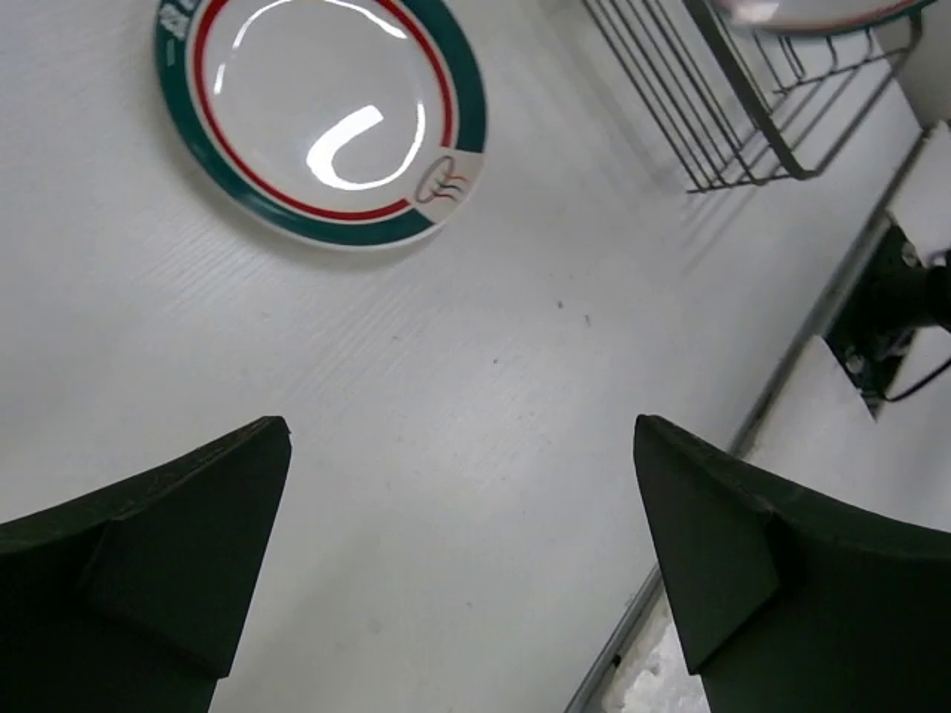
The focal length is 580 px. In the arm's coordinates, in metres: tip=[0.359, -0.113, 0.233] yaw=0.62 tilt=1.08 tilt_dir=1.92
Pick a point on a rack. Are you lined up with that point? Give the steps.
Rack: at (748, 104)
Going straight down, the gripper lands at: (305, 433)
Offset right in the image ≈ 0.264 m
Offset up in the image ≈ 0.220 m
Image right, in the arm's axes = (cos(yaw), sin(yaw)) = (cos(0.62), sin(0.62)) = (0.814, 0.581)
Image up, in the arm's axes = (-sin(yaw), cos(yaw)) = (-0.581, 0.814)
Move = offset right × image right + offset up × image up = 0.264 × (0.814, 0.581) + 0.220 × (-0.581, 0.814) = (0.087, 0.332) m
Goal = tip + move = (0.359, -0.113) + (0.087, 0.332) = (0.446, 0.219) m
Distance to move = √(0.087² + 0.332²) = 0.343 m
Lined up (within 0.02 m)? 0.343 ≥ 0.02, so no
